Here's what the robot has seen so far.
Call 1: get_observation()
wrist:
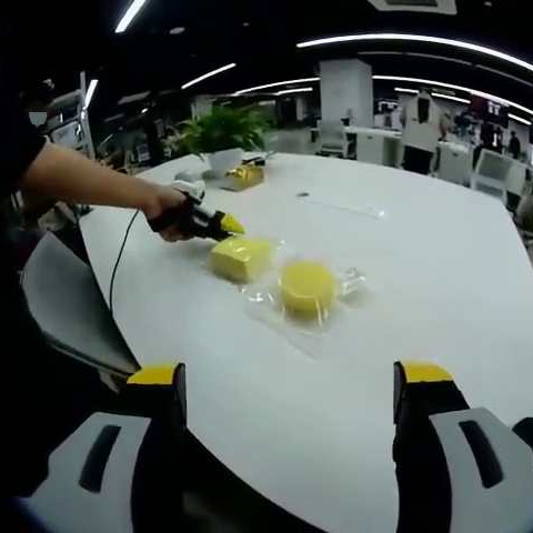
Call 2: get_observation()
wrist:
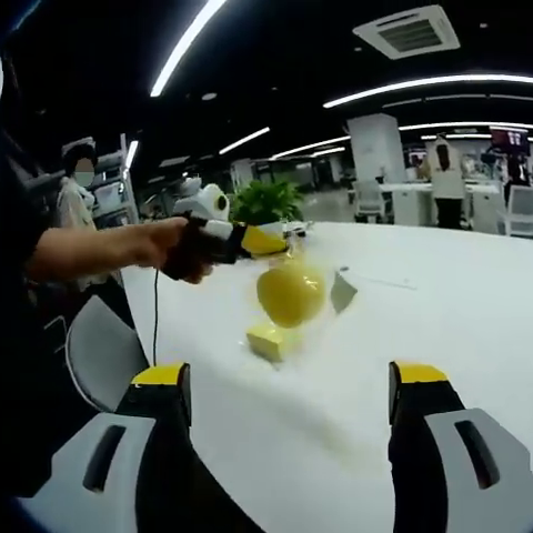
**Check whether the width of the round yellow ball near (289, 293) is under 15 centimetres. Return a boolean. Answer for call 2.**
True

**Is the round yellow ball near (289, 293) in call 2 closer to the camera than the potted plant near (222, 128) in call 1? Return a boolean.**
True

